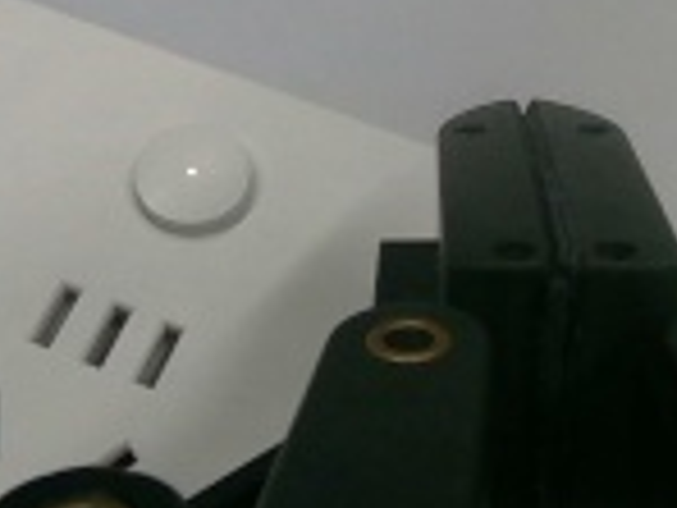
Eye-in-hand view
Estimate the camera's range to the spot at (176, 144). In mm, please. 129 mm.
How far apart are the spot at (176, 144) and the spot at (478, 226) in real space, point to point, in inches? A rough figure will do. 2 in.
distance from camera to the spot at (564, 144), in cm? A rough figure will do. 10 cm.
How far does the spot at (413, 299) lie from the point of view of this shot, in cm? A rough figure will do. 9 cm.
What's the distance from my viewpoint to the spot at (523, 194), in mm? 94 mm.
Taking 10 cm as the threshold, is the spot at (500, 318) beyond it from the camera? No.
